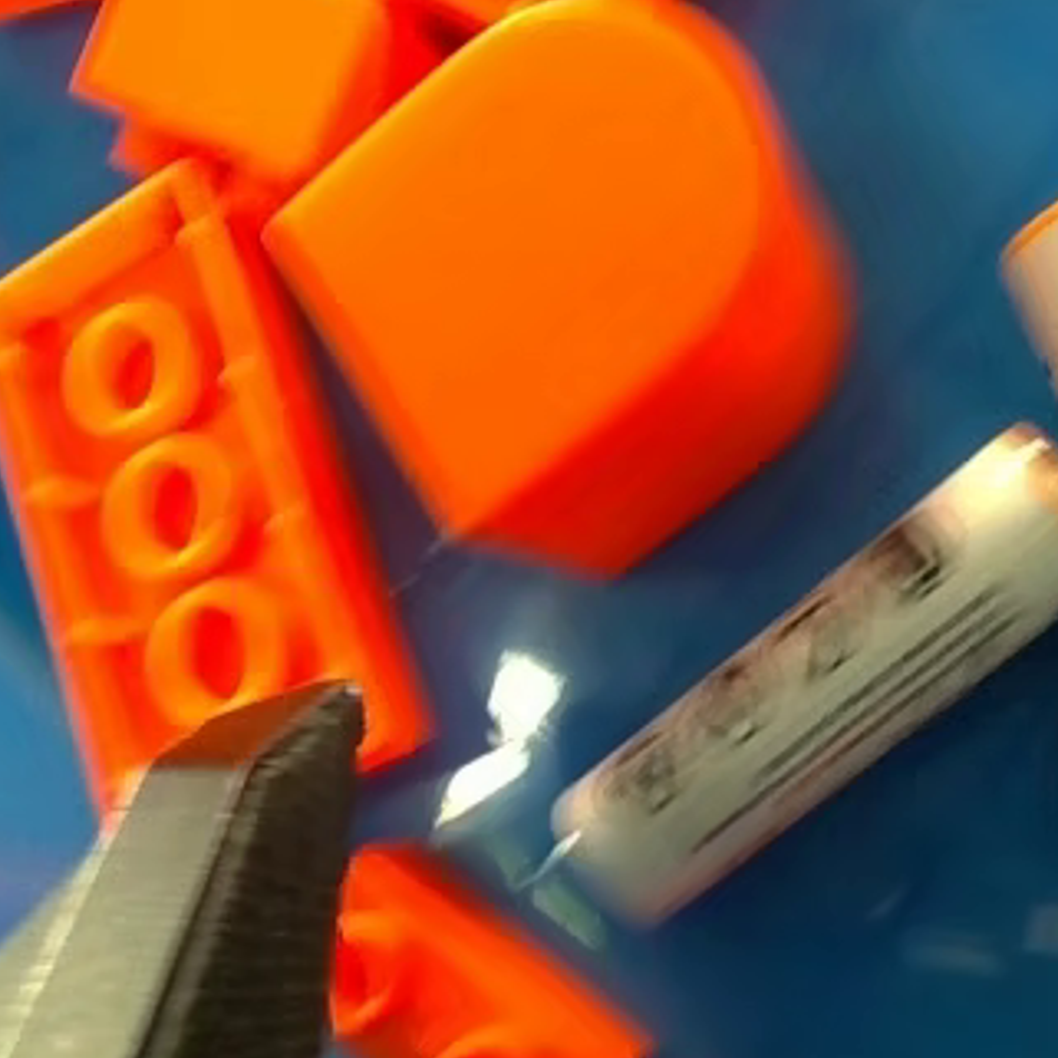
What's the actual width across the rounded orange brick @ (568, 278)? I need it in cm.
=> 3.7
